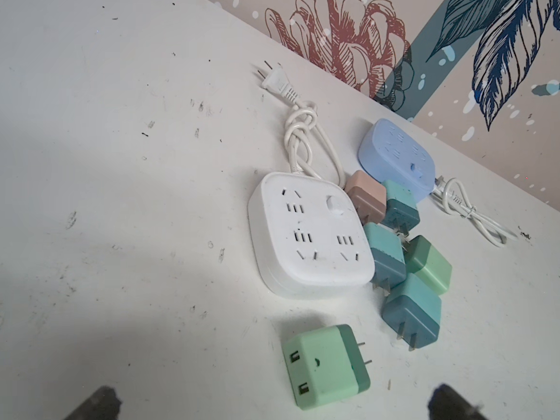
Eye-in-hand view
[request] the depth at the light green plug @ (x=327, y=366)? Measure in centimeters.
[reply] 20.2
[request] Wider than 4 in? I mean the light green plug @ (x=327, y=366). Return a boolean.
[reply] false
